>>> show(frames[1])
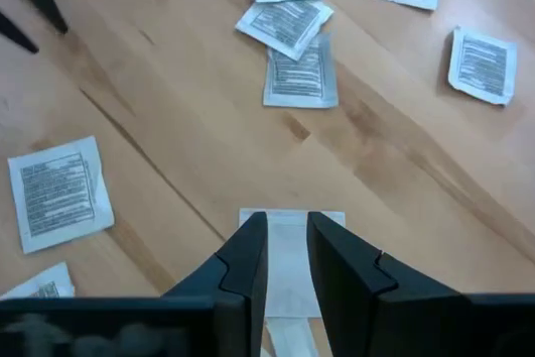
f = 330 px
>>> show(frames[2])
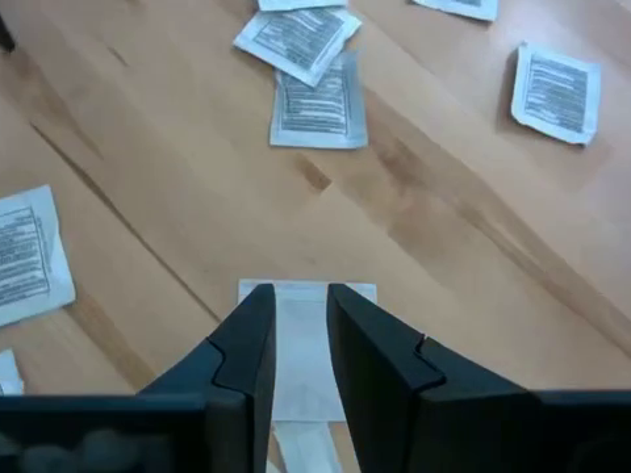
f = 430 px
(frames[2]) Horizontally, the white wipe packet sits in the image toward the right.
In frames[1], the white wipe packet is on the right.
